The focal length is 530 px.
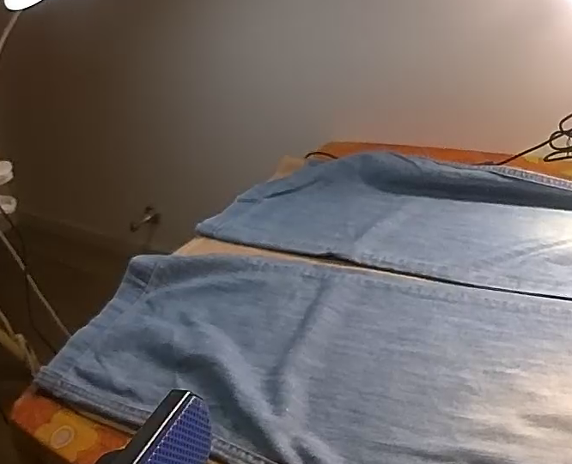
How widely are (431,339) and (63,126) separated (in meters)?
1.194

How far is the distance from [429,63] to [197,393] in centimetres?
57.1

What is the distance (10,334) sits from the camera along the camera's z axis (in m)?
0.860

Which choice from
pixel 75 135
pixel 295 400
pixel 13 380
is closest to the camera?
pixel 295 400

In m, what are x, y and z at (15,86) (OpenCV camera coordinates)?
(-0.800, -0.401, 1.345)

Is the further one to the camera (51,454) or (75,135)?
(75,135)

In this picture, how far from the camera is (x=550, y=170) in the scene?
60.1cm

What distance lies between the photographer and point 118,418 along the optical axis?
36.2cm

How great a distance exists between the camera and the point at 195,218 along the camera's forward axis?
3.762 ft

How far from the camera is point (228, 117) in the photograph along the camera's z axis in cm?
97.2

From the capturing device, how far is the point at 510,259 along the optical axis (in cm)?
45.0

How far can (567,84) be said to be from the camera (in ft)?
2.051

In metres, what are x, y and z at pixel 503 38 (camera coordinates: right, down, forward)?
(0.284, -0.270, 0.646)

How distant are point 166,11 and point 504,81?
642 mm

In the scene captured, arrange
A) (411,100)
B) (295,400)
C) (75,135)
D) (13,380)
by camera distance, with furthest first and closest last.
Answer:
(75,135), (13,380), (411,100), (295,400)

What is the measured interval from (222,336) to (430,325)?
166 mm

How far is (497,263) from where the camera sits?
0.448m

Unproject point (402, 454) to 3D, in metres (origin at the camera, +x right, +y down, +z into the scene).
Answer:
(0.063, 0.132, 0.289)

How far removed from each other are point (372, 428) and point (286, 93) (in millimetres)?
671

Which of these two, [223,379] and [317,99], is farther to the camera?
[317,99]

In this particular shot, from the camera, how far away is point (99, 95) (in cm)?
115.3

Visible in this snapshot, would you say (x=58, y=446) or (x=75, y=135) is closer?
(x=58, y=446)

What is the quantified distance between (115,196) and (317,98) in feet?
2.136
